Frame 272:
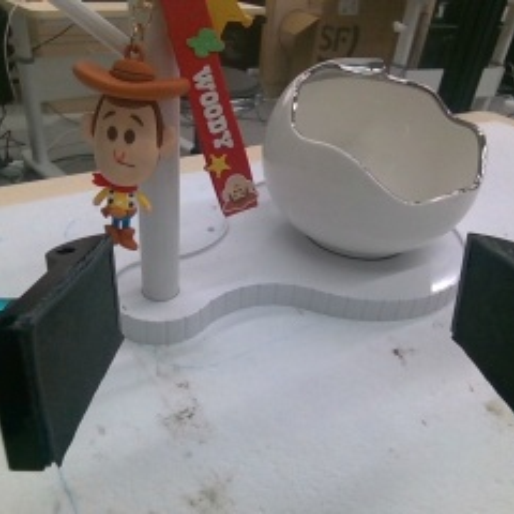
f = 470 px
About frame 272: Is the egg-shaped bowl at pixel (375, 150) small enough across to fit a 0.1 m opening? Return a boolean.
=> false
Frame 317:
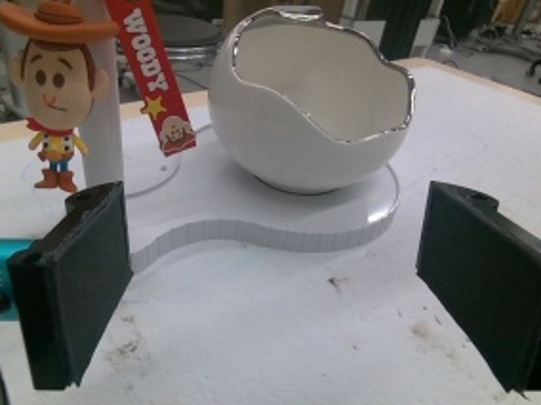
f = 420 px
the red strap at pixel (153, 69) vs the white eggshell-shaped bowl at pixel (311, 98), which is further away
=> the white eggshell-shaped bowl
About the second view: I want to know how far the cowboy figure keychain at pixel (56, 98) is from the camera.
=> approx. 0.151 m
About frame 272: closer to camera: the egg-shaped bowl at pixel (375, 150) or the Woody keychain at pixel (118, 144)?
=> the Woody keychain
